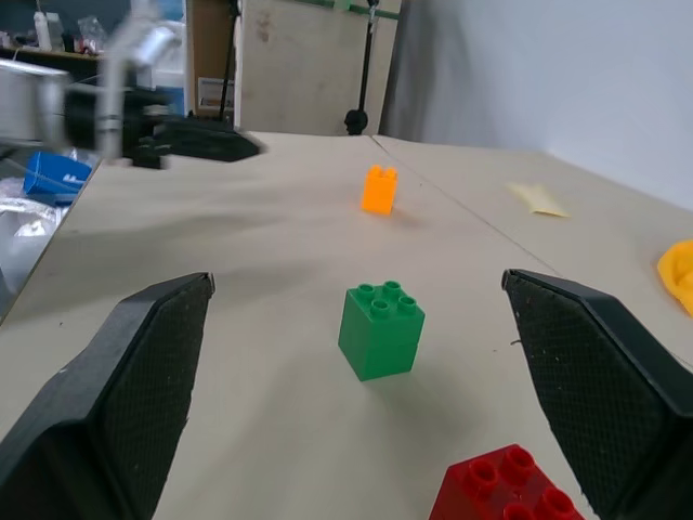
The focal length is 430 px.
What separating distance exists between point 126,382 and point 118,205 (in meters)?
0.352

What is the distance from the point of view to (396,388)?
0.729 ft

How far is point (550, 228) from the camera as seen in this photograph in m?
0.474

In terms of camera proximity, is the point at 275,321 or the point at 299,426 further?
the point at 275,321

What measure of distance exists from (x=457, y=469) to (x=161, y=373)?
109 mm

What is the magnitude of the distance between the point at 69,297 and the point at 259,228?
6.12 inches

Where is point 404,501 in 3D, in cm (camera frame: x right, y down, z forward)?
(2.4, 9.5, 16.5)

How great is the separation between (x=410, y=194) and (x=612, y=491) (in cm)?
46.4

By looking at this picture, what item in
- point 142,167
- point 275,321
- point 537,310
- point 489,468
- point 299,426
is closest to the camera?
point 537,310

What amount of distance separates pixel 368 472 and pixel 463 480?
49 mm

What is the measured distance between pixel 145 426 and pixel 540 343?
75 mm

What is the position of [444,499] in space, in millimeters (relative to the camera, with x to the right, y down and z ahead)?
(35, 83, 145)

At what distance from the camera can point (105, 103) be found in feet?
0.934

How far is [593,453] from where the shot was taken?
0.070m

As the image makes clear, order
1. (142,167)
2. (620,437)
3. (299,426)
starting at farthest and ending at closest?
1. (142,167)
2. (299,426)
3. (620,437)

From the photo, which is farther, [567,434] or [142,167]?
[142,167]

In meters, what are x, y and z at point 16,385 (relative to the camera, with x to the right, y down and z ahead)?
(-0.146, 0.057, 0.189)

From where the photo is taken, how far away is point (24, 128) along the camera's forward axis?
10.96 inches

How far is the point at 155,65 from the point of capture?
309 mm

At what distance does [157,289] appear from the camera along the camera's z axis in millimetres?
83

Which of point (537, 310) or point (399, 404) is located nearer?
point (537, 310)

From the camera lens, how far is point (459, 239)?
0.409 meters

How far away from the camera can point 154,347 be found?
0.071 m
